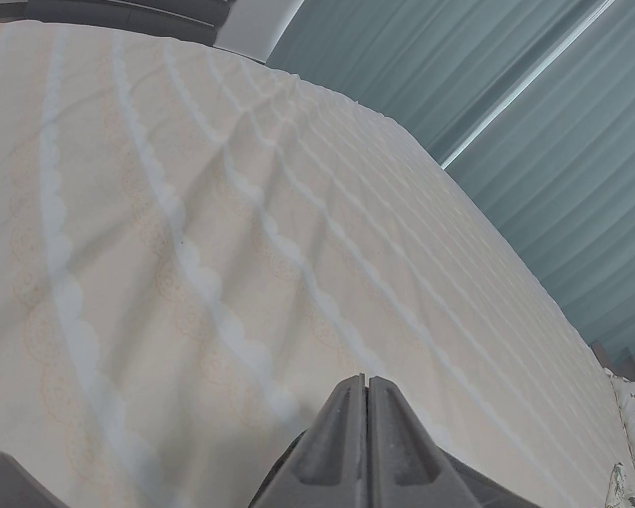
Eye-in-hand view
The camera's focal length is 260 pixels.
Does the camera see the point at column 601, row 206 from a shorter distance than the point at column 321, row 21? Return a boolean.
True
If you measured from the camera, how much farther would the point at column 394, row 9 be than the point at column 564, row 179? (Unit: centimeters) Just the number.
22.5
Pick the farther one: the point at column 420, row 88 or the point at column 387, row 162.
point at column 420, row 88
